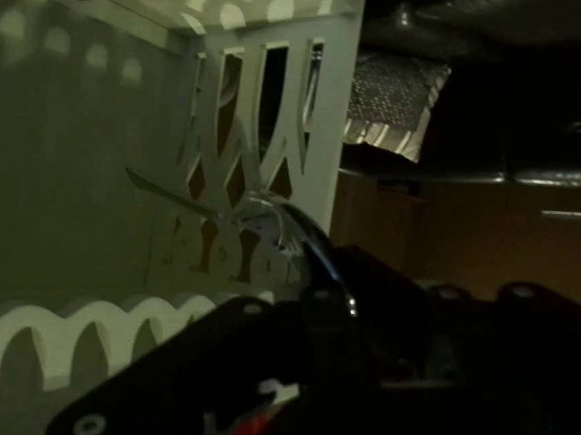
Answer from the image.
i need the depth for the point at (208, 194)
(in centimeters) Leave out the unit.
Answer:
52.3
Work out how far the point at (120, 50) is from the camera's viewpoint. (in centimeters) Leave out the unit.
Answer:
51.8
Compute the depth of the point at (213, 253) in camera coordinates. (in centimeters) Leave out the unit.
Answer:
52.0
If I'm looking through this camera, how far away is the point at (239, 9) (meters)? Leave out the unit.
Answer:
0.461
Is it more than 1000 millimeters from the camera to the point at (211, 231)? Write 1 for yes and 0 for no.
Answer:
0
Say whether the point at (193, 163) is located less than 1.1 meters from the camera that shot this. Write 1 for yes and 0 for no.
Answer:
1
